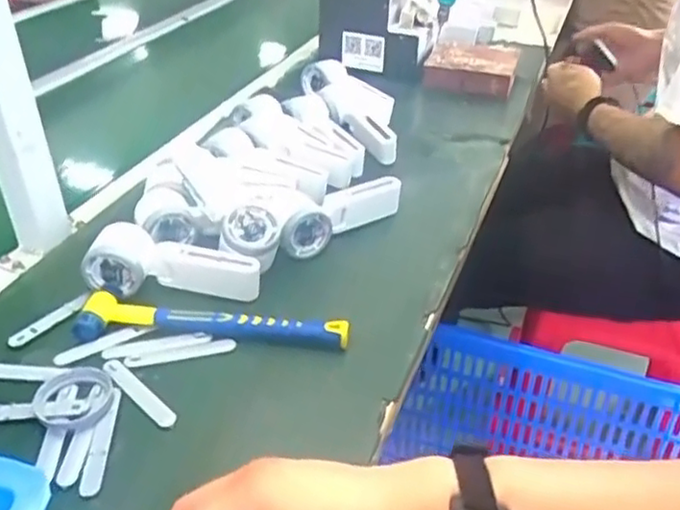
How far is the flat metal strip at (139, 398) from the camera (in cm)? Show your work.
Endpoints: (105, 361), (173, 426)
Real span ≈ 7.6 cm
Span in the image = √((173 - 105)² + (426 - 361)²) = 94 px
Focal length ≈ 670 px
Depth = focal length · real span / span in the image = 670 · 7.6 / 94 = 54.2 cm
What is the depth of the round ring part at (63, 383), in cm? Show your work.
Endpoints: (32, 399), (113, 399)
Real span ≈ 6.6 cm
Span in the image = 113 - 32 = 81 px
Depth = focal length · real span / span in the image = 670 · 6.6 / 81 = 54.6 cm
